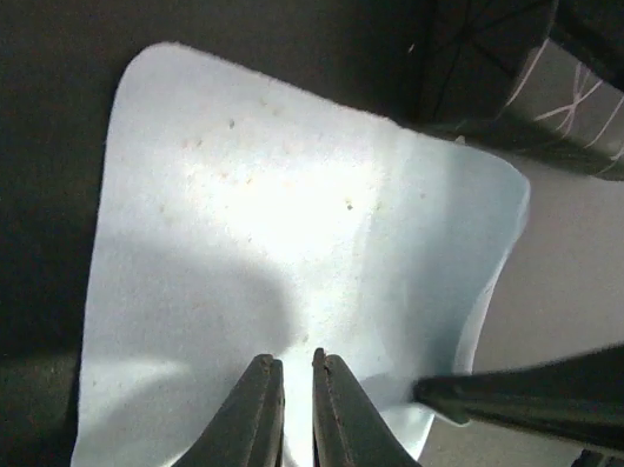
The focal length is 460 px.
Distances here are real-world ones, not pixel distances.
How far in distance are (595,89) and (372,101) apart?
0.068 m

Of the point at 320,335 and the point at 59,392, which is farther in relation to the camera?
the point at 320,335

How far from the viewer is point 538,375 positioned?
4.85 inches

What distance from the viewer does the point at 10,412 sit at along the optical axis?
0.071 meters

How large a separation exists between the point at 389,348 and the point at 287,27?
9.3cm

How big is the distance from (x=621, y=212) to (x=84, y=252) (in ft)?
0.993

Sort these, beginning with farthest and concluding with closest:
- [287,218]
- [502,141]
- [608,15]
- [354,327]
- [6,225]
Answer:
1. [608,15]
2. [502,141]
3. [354,327]
4. [287,218]
5. [6,225]

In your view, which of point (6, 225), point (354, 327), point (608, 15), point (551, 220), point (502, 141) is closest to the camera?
point (6, 225)

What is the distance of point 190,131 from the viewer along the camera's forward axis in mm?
83

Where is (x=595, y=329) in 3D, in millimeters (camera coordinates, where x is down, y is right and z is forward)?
(58, 171, 284)

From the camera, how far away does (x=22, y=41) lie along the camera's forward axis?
0.206 ft

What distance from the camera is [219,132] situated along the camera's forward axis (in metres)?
0.087

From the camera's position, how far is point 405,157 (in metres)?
0.127

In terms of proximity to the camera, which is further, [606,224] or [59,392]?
[606,224]

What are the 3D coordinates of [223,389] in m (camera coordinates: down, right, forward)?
(0.034, -0.019, 0.101)

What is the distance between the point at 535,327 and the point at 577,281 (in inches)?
2.03

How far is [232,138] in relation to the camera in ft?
0.294

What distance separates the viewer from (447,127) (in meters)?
0.127

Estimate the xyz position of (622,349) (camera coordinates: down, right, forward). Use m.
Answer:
(0.028, 0.075, 0.113)

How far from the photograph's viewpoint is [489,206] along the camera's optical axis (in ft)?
0.527

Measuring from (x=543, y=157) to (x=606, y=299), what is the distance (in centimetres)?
16.8

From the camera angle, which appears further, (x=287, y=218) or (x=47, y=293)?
(x=287, y=218)

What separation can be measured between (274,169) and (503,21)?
0.063m
